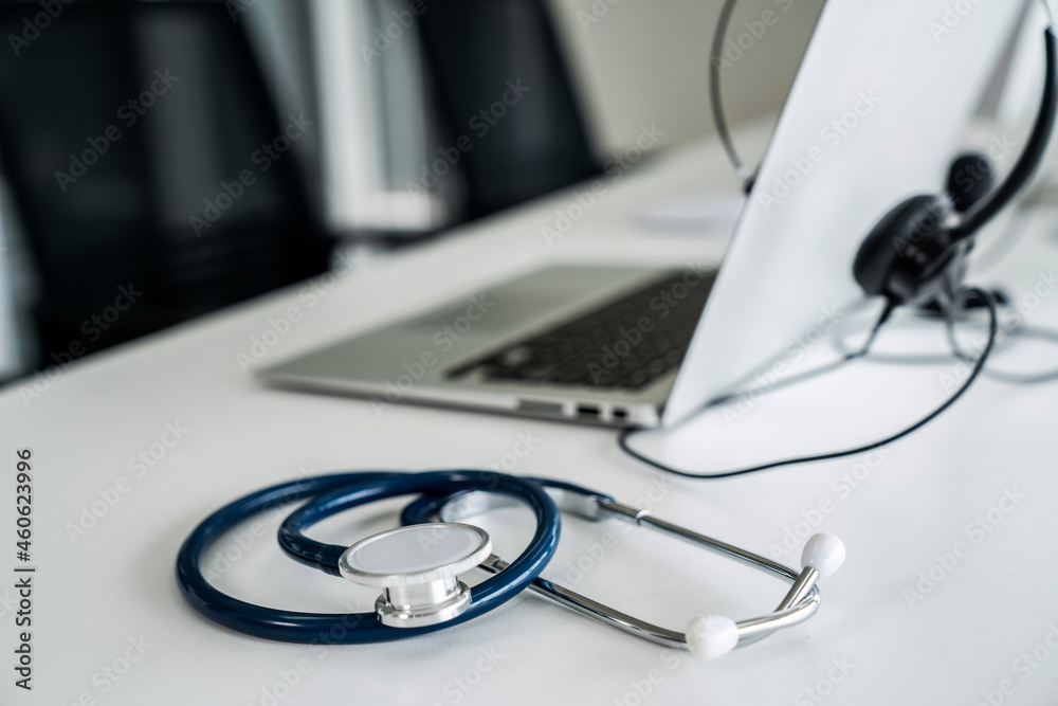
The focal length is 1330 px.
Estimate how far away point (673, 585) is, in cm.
44.9
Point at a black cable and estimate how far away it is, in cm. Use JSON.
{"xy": [858, 449], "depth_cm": 54.1}
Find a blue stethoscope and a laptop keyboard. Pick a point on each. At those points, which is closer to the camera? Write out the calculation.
Blue stethoscope: at (462, 549), depth ≈ 40.9 cm
Laptop keyboard: at (608, 341), depth ≈ 67.4 cm
Comparison: 40.9 < 67.4
Closer: blue stethoscope
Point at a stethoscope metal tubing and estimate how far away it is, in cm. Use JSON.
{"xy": [623, 621], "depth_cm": 42.3}
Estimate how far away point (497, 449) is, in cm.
56.9
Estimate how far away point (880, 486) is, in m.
0.516
